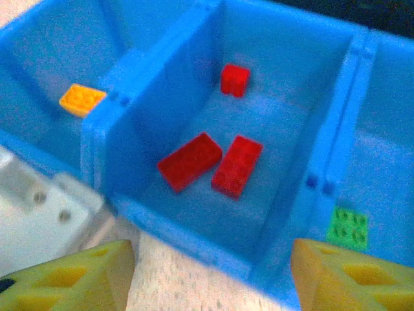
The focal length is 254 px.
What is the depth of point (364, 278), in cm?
7.1
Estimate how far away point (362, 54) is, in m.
0.212
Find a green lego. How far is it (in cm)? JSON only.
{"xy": [347, 228], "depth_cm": 22.9}
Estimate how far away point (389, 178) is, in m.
0.273
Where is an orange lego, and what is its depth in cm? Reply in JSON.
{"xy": [82, 99], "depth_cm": 30.7}
